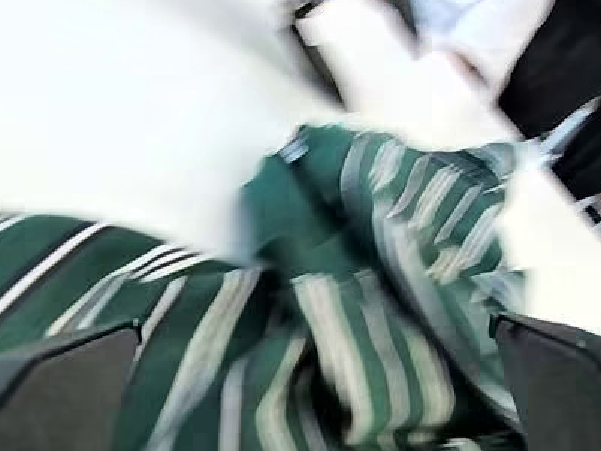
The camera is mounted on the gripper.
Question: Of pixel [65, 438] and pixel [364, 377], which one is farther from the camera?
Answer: Pixel [364, 377].

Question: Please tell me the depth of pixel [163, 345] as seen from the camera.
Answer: 0.144 m.

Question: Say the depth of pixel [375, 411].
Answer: 0.147 m.

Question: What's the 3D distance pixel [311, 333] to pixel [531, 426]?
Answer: 0.085 m.

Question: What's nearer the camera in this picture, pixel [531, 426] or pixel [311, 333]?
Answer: Pixel [531, 426].

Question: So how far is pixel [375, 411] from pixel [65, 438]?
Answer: 0.101 m.

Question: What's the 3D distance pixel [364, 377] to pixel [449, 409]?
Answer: 0.043 m.

